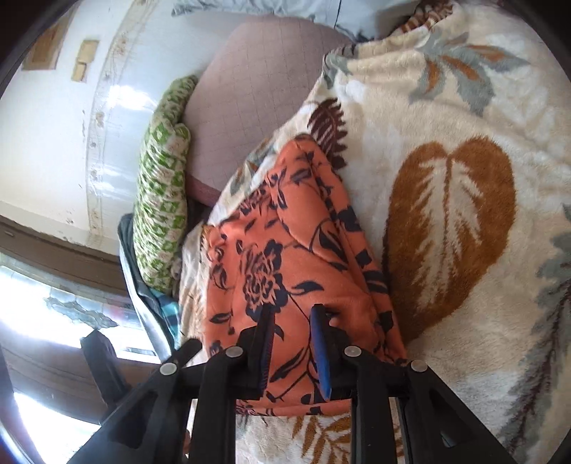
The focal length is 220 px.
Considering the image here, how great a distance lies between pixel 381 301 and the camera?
13.1 centimetres

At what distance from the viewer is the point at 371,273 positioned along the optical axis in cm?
14.1

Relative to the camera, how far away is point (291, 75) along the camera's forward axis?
0.295 meters

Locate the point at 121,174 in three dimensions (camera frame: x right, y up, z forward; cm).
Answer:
(-74.6, 34.0, 71.4)

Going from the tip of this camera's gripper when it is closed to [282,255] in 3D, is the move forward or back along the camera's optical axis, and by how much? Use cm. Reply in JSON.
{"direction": "forward", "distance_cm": 3.7}

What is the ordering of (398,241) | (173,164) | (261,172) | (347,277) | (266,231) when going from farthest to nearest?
(173,164) → (261,172) → (266,231) → (398,241) → (347,277)

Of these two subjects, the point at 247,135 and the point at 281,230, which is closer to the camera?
the point at 281,230

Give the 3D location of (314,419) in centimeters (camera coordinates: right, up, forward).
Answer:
(2.3, -15.7, 16.0)

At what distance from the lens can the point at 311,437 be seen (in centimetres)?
15.2

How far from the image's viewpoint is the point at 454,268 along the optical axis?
0.365ft

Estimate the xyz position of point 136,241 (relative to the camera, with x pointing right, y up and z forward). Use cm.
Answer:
(-47.7, 3.2, 56.1)

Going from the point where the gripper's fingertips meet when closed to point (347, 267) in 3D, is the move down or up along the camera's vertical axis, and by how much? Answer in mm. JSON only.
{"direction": "up", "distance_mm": 26}

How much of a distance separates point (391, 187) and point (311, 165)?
8.2cm

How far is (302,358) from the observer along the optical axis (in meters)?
0.143

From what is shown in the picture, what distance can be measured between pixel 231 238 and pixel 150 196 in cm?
29.6

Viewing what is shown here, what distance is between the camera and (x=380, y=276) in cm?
13.9

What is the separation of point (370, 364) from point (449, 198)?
126 mm

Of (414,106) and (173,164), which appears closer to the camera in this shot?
(414,106)

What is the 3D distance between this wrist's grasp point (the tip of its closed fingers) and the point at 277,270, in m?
0.045

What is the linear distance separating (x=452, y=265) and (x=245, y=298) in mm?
184

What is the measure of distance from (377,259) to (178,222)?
49.2cm

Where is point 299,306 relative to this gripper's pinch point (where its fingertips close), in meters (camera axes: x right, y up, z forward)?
(0.006, -0.001, 0.018)

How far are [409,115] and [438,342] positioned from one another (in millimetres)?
188

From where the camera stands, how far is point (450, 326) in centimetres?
10.1

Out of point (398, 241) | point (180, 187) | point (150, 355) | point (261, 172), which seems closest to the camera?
point (398, 241)

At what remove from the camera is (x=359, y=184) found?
0.194 metres
